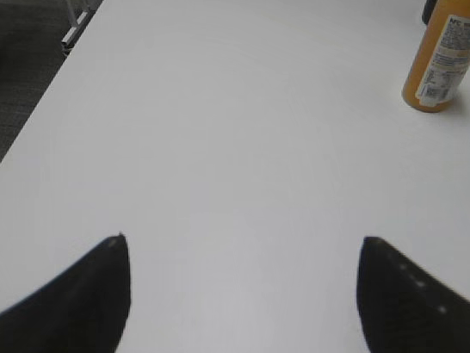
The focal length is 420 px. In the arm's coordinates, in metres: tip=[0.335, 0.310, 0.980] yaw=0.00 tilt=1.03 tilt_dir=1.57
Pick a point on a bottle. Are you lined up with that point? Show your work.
Bottle: pixel (469, 2)
Going straight down, the gripper lands: below the picture
Gap right in the picture ≈ 0.207 m
Gap up in the picture ≈ 0.300 m
Picture right, in the arm's axes = (cos(yaw), sin(yaw)) = (cos(0.00), sin(0.00)) = (1.000, 0.000)
Picture up, in the arm's axes = (-sin(yaw), cos(yaw)) = (0.000, 1.000)
Move = gap right · picture right + gap up · picture up = 0.207 · (1.000, 0.000) + 0.300 · (0.000, 1.000) = (0.207, 0.300) m
Goal = tip + move = (0.335, 0.310) + (0.207, 0.300) = (0.542, 0.610) m
Distance to move = √(0.207² + 0.300²) = 0.364 m
Lined up (within 0.02 m)? 0.364 ≥ 0.02, so no
